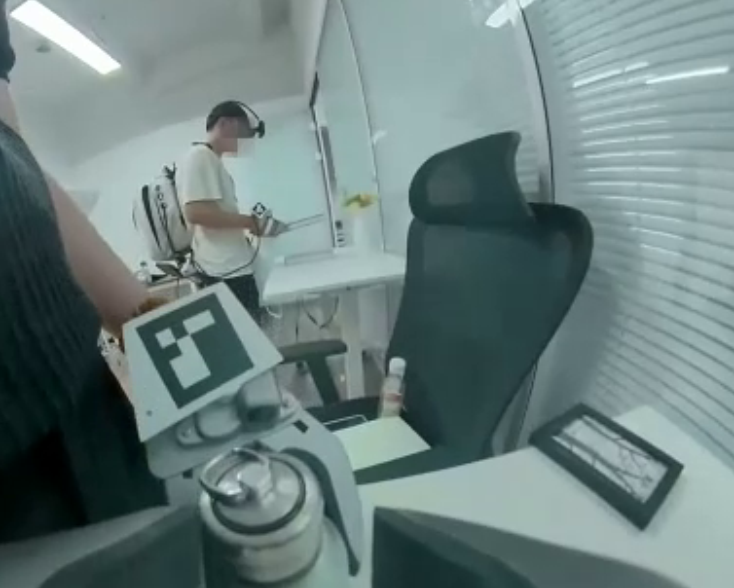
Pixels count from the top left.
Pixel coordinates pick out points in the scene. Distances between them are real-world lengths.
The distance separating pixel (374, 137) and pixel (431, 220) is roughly 3.1 feet.
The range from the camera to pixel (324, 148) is 10.2 feet.
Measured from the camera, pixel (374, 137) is 4.8 feet away.
